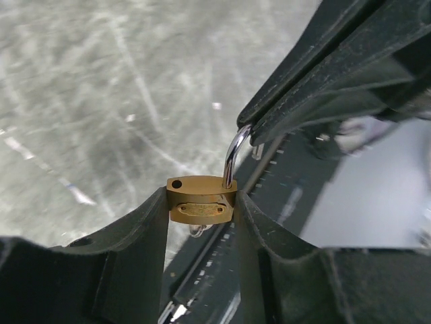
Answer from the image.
distance camera the surface at column 101, row 245
around 72 millimetres
When you look at this picture and think about how far things are from the camera, which would you say is nearer, the surface at column 242, row 168 or the small padlock at column 195, row 185?
the small padlock at column 195, row 185
Order the shackle at column 233, row 152 and the surface at column 26, row 130 by distance to the camera: which is closest?
the shackle at column 233, row 152
The surface at column 263, row 121 is how far from the camera?
around 120 millimetres
